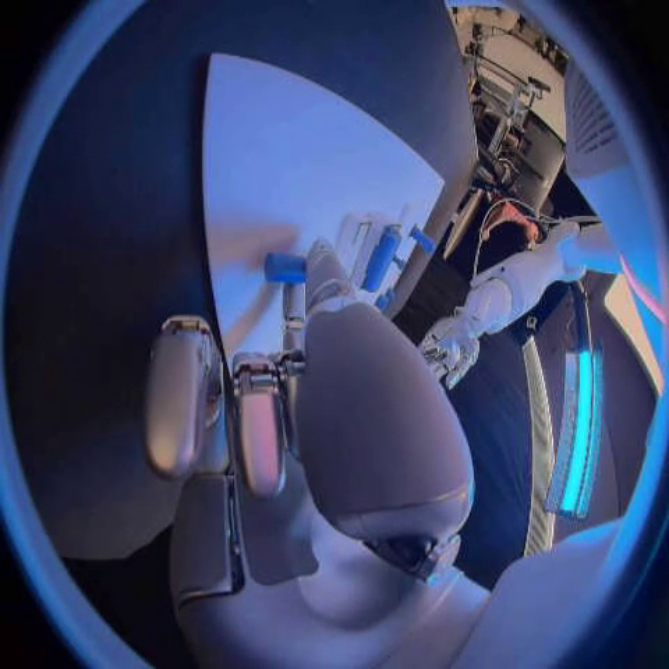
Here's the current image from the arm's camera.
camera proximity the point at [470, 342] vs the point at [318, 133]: The point at [318, 133]
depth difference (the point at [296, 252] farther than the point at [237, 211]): 2.0 in
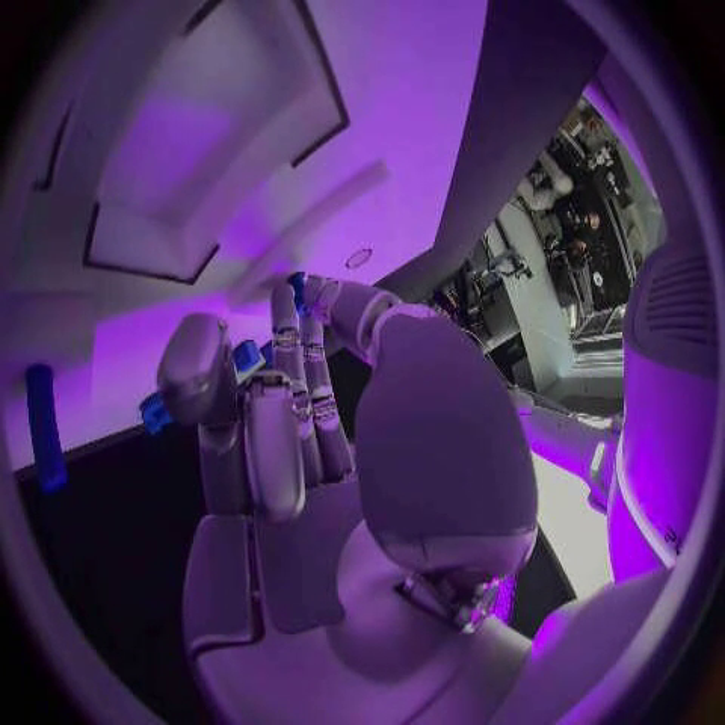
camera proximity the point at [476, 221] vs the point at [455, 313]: The point at [476, 221]
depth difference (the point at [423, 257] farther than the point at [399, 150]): 7.0 in
